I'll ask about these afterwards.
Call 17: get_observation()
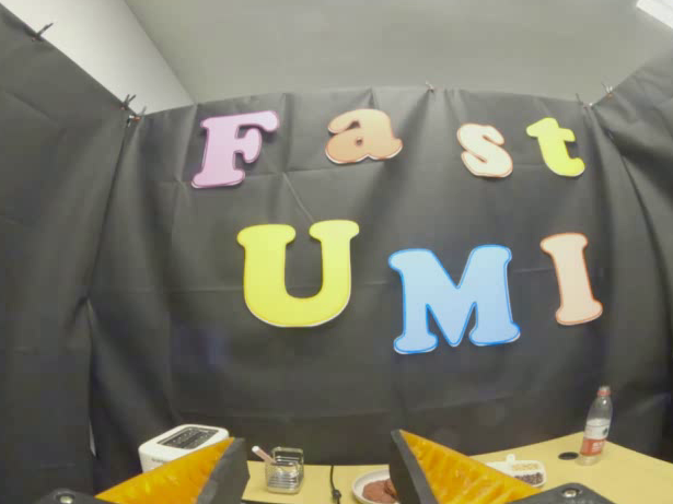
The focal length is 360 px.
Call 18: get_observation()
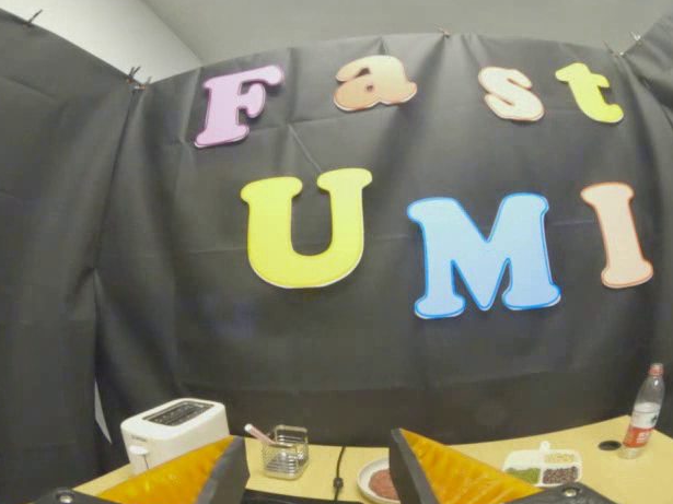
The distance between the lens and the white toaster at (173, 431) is 19.4 inches.
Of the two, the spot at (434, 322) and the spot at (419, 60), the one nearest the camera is the spot at (434, 322).
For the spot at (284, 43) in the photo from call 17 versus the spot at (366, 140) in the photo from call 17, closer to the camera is the spot at (366, 140) in the photo from call 17.
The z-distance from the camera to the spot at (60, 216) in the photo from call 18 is 32.9 inches.
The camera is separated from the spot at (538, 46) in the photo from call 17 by 75.6 inches.
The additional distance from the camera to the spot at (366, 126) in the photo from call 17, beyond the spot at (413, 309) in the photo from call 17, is 9.7 inches.
